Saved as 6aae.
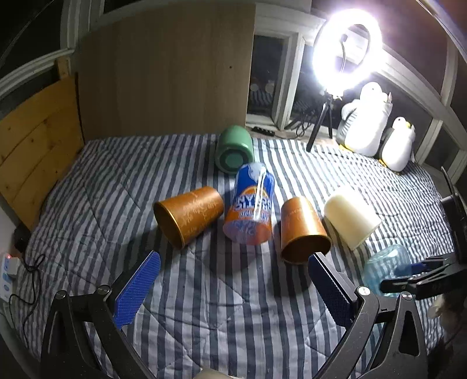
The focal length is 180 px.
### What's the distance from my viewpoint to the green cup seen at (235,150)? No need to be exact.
33 cm.

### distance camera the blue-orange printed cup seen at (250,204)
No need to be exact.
24 cm.

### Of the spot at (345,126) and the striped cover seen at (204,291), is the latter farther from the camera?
No.

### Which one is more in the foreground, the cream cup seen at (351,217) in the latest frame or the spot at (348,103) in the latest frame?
The cream cup seen at (351,217) in the latest frame.

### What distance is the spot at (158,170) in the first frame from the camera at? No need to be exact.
36 cm.

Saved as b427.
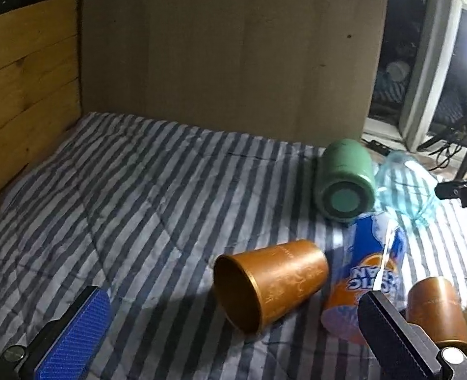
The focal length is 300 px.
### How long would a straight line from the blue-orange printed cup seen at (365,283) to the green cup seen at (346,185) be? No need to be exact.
14 cm.

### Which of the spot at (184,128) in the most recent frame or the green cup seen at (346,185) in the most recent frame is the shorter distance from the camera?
The green cup seen at (346,185) in the most recent frame.

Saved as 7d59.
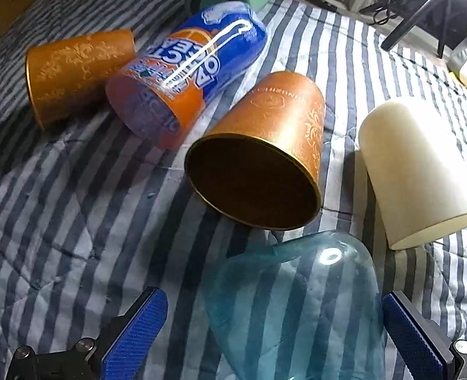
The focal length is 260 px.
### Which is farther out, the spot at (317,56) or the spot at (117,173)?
The spot at (317,56).

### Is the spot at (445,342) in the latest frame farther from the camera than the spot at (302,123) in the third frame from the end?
No.

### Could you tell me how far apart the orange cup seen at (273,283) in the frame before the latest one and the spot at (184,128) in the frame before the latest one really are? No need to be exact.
36 cm.

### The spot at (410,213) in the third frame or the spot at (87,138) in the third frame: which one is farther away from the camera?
The spot at (87,138) in the third frame.

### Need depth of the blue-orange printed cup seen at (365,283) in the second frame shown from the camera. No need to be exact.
22 cm.

